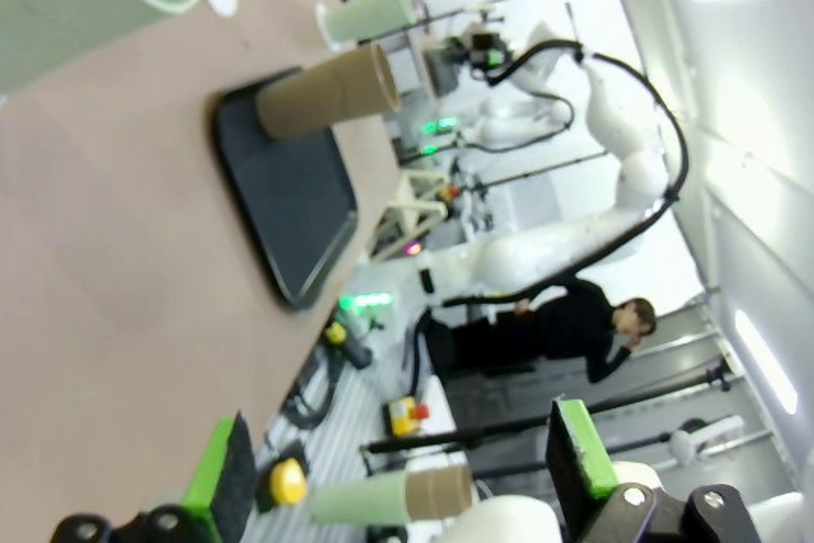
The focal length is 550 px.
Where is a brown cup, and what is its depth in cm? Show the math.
Pixel: (351, 85)
Endpoints: (319, 65), (333, 122)
Size in the image = √((333 - 319)² + (122 - 65)²) = 59 px
Real size ≈ 6.8 cm
Distance = focal length · real size / size in the image = 550 · 6.8 / 59 = 63.4 cm
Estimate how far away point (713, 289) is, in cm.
356.8
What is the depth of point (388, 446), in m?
0.880
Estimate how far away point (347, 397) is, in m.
1.046
